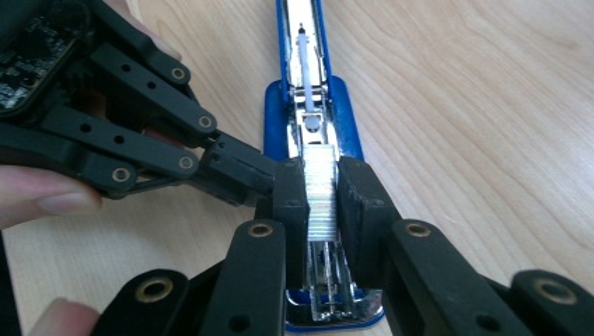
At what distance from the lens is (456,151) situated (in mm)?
168

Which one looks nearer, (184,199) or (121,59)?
(121,59)

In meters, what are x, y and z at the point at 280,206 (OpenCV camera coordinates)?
(-0.004, 0.009, 0.074)

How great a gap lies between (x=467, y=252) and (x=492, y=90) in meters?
0.100

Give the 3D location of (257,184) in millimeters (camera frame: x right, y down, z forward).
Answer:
(-15, 6, 122)

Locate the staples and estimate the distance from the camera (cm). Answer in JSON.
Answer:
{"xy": [321, 195], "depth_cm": 9.7}

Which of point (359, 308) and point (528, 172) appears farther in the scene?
point (528, 172)

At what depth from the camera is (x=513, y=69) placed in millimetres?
186

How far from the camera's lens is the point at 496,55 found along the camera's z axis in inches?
7.49

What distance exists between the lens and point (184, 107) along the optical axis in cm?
11.7

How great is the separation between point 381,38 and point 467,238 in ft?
0.435

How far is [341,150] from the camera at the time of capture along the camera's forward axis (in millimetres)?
158

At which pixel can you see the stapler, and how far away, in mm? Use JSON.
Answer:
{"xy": [346, 111], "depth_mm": 168}

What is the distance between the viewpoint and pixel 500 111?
17.6 cm

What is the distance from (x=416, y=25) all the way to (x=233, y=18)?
0.125 m

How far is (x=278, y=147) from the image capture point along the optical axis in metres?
0.160

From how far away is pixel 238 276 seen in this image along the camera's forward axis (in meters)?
0.056

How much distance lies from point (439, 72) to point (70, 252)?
232 mm
